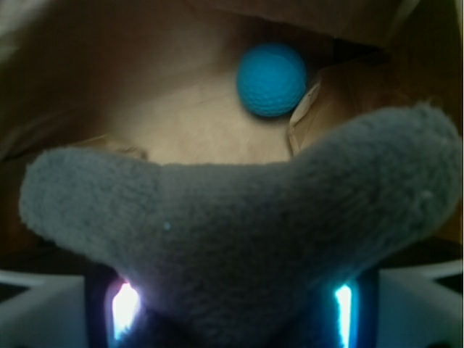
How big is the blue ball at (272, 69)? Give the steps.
True size ≈ 4.1 cm
Edges: (272, 43), (272, 116)
Apparent size = 116 - 43 = 73 px
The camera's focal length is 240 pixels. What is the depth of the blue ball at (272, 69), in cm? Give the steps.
Depth = focal length × true size / apparent size = 240 × 4.1 / 73 = 13.5 cm
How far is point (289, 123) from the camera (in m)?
0.15
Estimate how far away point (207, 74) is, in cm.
15.4
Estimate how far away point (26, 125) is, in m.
0.14
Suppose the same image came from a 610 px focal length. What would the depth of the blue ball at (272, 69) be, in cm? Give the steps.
Depth = focal length × true size / apparent size = 610 × 4.1 / 73 = 34.3 cm
